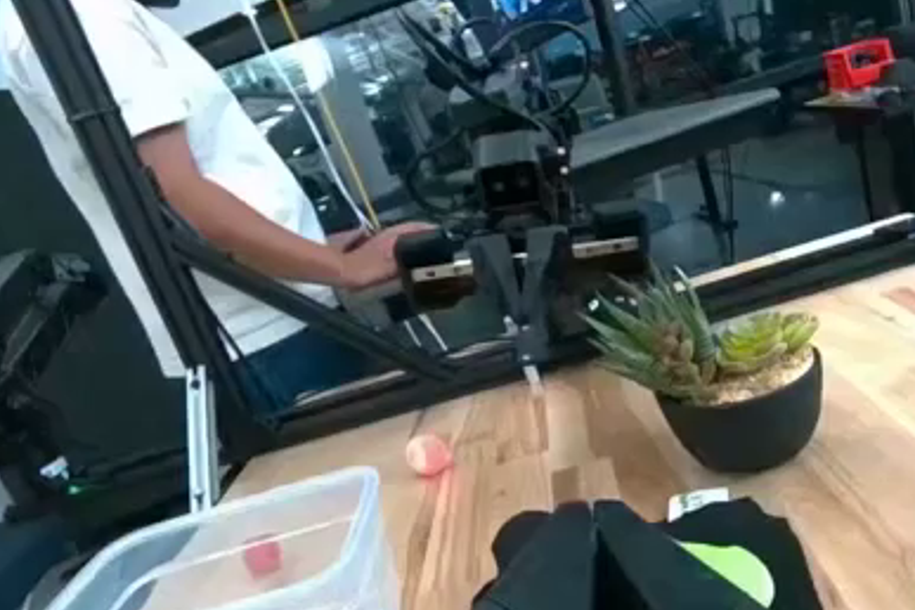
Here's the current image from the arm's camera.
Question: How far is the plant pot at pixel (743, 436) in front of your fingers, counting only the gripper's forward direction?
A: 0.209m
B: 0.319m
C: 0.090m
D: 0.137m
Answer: B

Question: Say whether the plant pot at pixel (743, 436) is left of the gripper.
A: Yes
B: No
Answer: B

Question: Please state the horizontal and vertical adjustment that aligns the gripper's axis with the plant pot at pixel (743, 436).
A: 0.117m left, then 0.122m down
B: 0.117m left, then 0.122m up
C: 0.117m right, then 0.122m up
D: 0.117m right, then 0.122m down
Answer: D

